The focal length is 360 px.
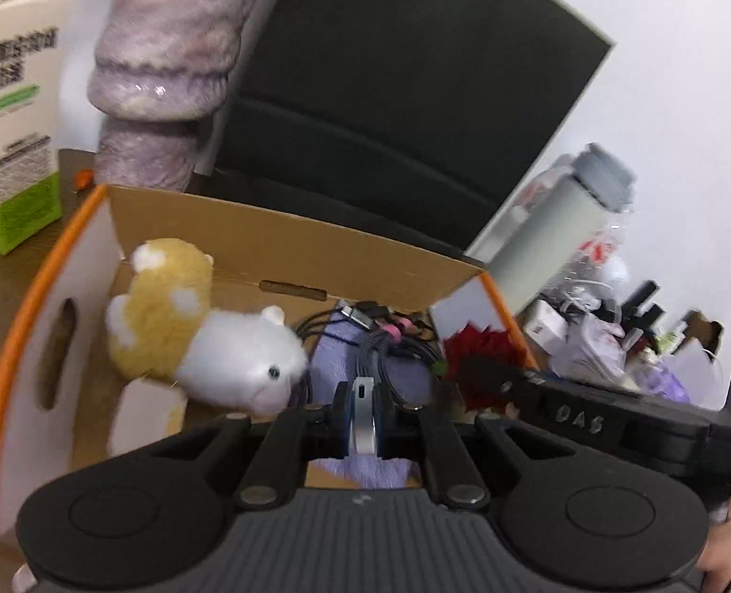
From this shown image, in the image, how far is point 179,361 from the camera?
0.525 ft

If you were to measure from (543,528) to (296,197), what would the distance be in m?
0.291

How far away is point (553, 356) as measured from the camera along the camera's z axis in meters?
0.400

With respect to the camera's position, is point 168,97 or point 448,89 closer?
point 168,97

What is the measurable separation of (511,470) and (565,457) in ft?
0.041

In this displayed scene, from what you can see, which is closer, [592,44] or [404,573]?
[404,573]

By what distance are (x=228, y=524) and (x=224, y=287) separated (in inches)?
9.22

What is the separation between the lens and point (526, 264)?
0.332 m

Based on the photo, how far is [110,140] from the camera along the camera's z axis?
0.225m

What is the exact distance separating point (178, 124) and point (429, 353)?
284mm

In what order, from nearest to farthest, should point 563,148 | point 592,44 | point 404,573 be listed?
1. point 404,573
2. point 592,44
3. point 563,148

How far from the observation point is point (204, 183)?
1.090 ft

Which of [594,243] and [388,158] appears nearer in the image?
[388,158]

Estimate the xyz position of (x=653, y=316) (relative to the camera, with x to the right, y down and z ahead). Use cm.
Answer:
(62.1, 4.0, 57.6)

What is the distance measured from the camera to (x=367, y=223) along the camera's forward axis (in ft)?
1.037

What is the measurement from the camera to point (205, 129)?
0.887 ft

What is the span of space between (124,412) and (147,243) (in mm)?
104

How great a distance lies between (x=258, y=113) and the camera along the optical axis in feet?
0.769

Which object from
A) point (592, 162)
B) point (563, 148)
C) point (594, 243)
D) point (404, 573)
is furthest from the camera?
point (594, 243)

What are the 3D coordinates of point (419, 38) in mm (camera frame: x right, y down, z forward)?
(40, -190, 207)

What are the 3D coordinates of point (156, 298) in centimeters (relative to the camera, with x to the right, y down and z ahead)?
(-10.8, 0.0, 16.2)

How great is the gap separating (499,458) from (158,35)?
0.293 m

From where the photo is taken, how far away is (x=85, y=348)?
0.163 m
